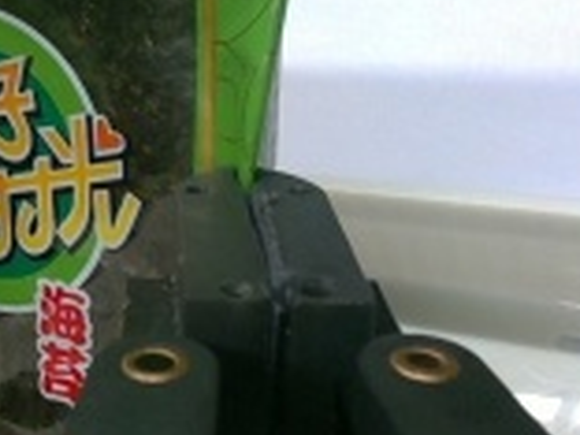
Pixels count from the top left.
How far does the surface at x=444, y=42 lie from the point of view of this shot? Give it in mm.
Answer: ~276 mm
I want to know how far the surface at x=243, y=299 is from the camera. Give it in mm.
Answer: ~76 mm
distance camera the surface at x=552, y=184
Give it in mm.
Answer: ~233 mm
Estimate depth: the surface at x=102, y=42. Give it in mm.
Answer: ~98 mm
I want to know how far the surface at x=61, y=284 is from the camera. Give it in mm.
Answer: ~113 mm
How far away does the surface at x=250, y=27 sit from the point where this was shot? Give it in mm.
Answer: ~96 mm
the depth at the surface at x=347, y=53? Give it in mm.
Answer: ~286 mm
